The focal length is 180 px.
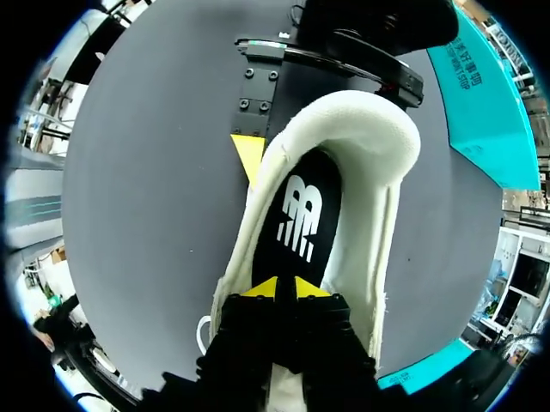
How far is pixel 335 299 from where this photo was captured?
8.2cm

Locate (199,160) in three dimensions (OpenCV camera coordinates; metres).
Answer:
(-0.081, -0.047, 0.149)

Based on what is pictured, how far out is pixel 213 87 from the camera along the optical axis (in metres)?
0.142

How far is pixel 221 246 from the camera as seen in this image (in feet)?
0.515

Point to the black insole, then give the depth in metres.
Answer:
[296,215], 0.121 metres

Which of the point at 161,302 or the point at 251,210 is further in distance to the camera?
the point at 161,302

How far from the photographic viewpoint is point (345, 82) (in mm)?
150

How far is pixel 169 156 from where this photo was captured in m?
0.146

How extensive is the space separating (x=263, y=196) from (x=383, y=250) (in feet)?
0.202

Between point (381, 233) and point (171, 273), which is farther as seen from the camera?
point (171, 273)

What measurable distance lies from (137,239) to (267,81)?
0.658ft

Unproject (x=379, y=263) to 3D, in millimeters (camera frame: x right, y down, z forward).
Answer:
(45, 26, 78)

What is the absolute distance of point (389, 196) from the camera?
2.77 inches

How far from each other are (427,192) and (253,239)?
0.205 m

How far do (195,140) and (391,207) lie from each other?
16.7cm

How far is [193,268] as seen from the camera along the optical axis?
15.7 centimetres

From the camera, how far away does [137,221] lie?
14.8 centimetres

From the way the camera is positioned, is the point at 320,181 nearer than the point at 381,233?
No
